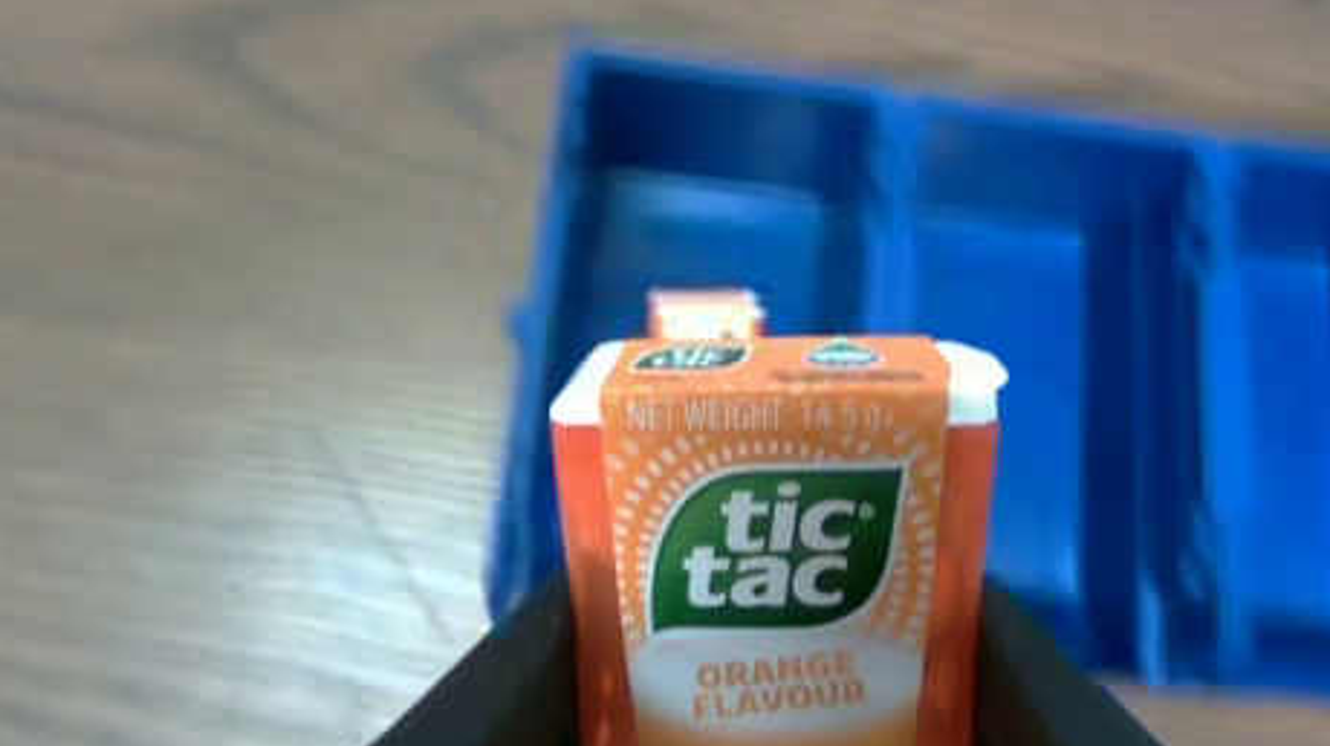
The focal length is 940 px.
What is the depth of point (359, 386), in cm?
31.7
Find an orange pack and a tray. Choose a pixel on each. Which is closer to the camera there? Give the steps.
Orange pack: at (773, 464), depth ≈ 7.6 cm
Tray: at (1276, 527), depth ≈ 33.0 cm
Depths: 7.6 < 33.0
Answer: orange pack
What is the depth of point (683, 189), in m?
0.339
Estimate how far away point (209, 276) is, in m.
0.321
